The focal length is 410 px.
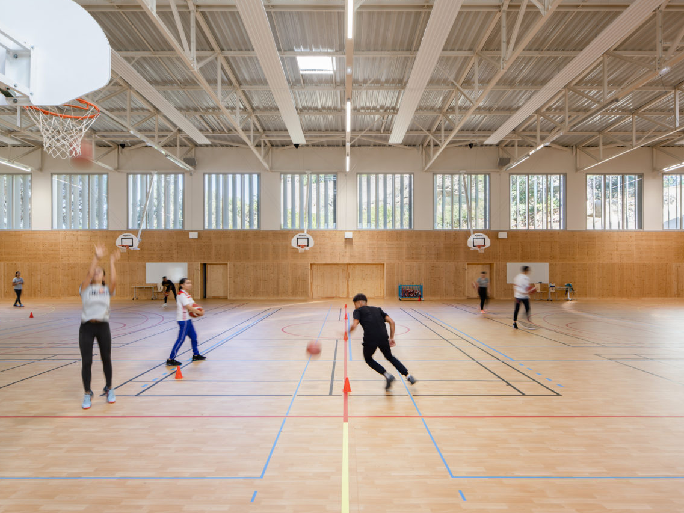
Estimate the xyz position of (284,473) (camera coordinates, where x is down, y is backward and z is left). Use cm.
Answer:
(207, -388, 54)

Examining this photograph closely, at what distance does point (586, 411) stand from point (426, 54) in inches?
438

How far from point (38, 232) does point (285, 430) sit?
28.1m

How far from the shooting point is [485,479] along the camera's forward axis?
12.2ft

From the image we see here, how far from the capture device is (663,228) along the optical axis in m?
25.3

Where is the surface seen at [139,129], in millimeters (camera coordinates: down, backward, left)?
(-7210, -23951, 11527)

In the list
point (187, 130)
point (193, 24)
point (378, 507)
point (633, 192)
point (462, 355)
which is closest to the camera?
point (378, 507)

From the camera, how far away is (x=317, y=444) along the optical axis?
14.8ft

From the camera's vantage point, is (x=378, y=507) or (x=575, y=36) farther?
(x=575, y=36)

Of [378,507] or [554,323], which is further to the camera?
[554,323]

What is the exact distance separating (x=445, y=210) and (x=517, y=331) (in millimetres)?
14599

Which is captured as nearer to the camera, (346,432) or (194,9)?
(346,432)

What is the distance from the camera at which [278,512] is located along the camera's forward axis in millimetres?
3274

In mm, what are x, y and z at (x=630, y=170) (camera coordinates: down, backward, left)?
(-5381, -25520, -18176)

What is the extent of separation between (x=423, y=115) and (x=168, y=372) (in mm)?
18368

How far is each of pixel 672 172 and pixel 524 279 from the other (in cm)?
2045

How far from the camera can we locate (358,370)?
7795mm

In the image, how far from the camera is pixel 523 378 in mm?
7105

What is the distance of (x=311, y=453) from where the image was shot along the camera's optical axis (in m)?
4.29

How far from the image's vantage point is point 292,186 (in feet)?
86.3

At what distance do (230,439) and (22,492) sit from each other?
185cm

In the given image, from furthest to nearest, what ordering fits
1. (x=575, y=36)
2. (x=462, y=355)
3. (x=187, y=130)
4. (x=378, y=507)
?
(x=187, y=130) > (x=575, y=36) > (x=462, y=355) > (x=378, y=507)

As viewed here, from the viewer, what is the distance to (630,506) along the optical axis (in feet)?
10.8
